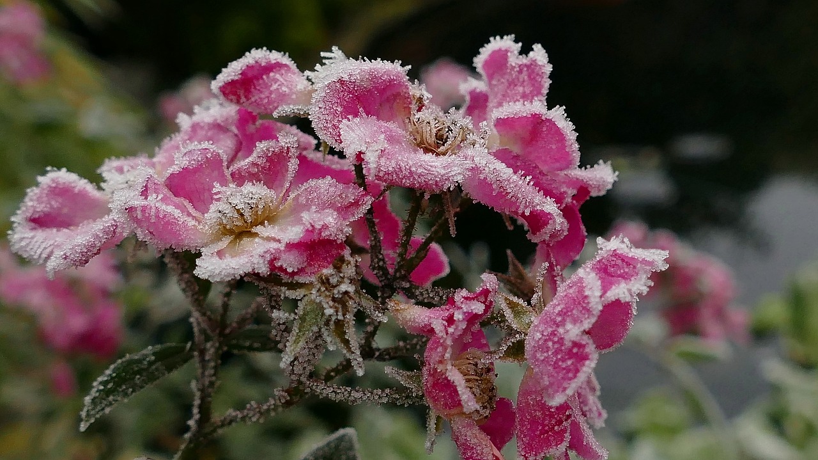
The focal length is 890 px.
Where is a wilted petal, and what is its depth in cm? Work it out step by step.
Pixel: (399, 156)
Edge pixels: (340, 130), (458, 182)
Span in pixels = √((458 - 340)² + (182 - 130)²) = 129 px
Physical span ≈ 2.2 cm
Distance from the camera = focal length · physical span / span in pixels = 890 · 2.2 / 129 = 15.2 cm
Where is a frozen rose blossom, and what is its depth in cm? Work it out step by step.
Pixel: (418, 140)
Edge pixels: (310, 73), (565, 228)
Span in pixels = √((565 - 310)² + (228 - 73)²) = 298 px
Physical span ≈ 5.3 cm
Distance from the camera = focal length · physical span / span in pixels = 890 · 5.3 / 298 = 15.8 cm
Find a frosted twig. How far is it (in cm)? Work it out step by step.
Pixel: (373, 238)
Edge pixels: (356, 164), (385, 295)
Span in pixels = √((385 - 356)² + (295 - 164)²) = 134 px
Physical span ≈ 2.6 cm
Distance from the camera = focal length · physical span / span in pixels = 890 · 2.6 / 134 = 17.3 cm
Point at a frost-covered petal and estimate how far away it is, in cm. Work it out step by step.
Pixel: (583, 312)
Edge pixels: (543, 387), (634, 248)
Span in pixels = √((634 - 543)² + (387 - 248)²) = 166 px
Physical span ≈ 2.8 cm
Distance from the camera = focal length · physical span / span in pixels = 890 · 2.8 / 166 = 15.0 cm
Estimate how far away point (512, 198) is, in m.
0.153
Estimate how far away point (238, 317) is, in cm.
19.1
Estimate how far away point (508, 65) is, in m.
0.178
